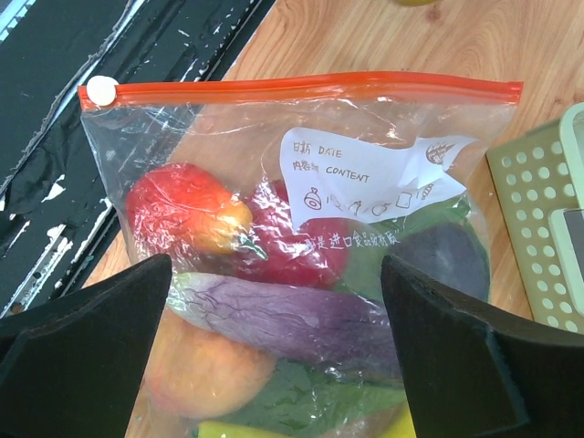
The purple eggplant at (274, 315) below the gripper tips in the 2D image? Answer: yes
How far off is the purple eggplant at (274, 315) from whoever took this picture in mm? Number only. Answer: 171
